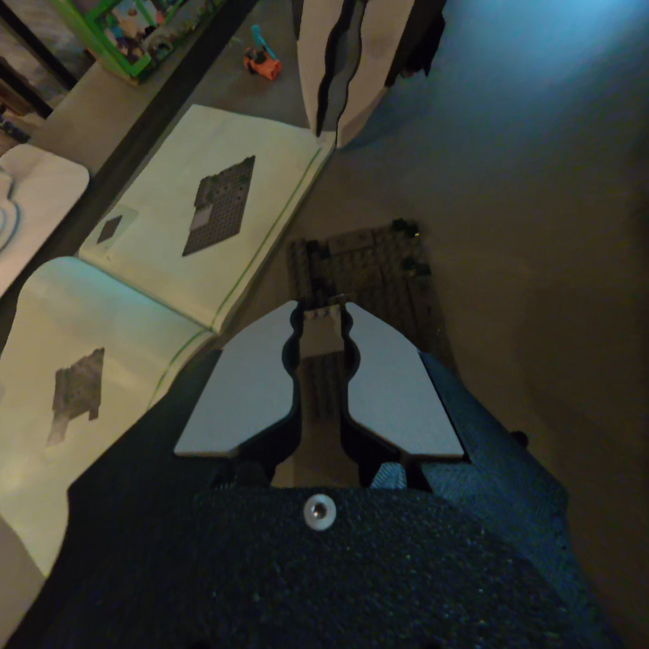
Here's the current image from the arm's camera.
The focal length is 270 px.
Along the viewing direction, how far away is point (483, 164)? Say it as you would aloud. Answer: Two hundred four millimetres.
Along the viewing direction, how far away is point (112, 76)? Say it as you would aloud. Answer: Three hundred forty-three millimetres.
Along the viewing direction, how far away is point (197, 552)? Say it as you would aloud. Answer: Forty-four millimetres.
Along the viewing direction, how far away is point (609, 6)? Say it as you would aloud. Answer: Two hundred twenty-one millimetres.
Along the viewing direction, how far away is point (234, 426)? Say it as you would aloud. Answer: Sixty-eight millimetres.
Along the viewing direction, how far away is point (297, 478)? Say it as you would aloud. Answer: One hundred sixty-nine millimetres.
